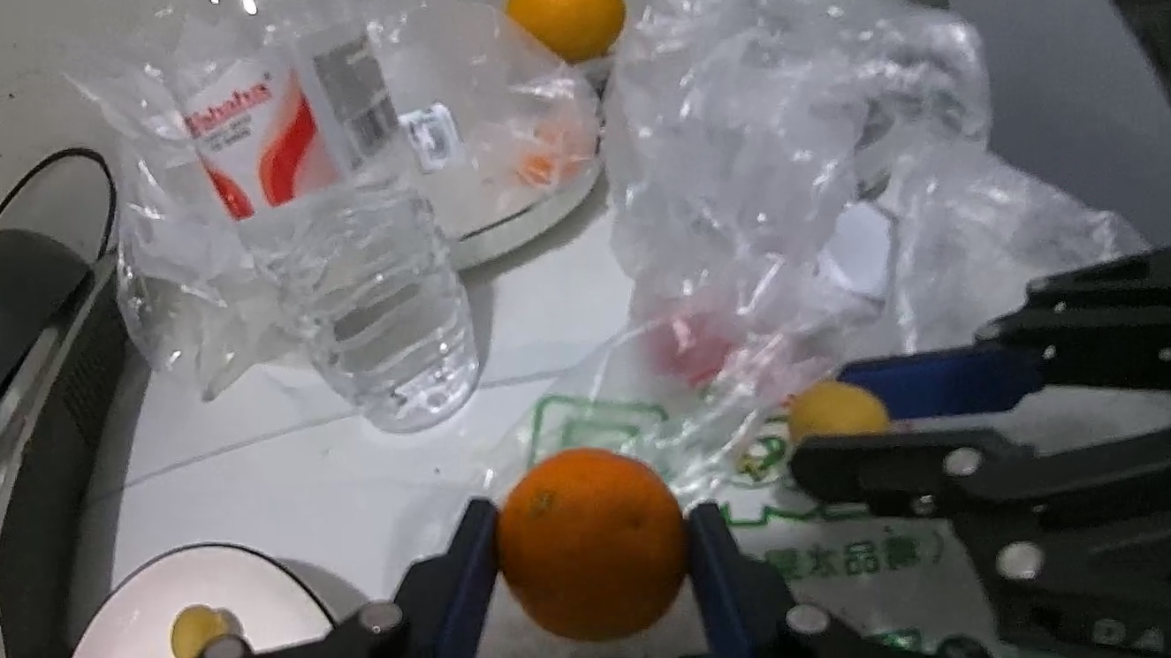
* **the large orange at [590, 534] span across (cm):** 3.8
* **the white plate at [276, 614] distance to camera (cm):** 14.1
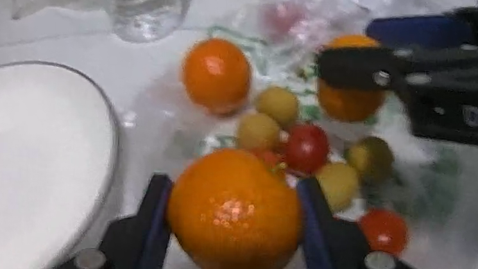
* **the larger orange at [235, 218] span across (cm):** 3.7
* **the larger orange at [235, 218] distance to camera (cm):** 9.2
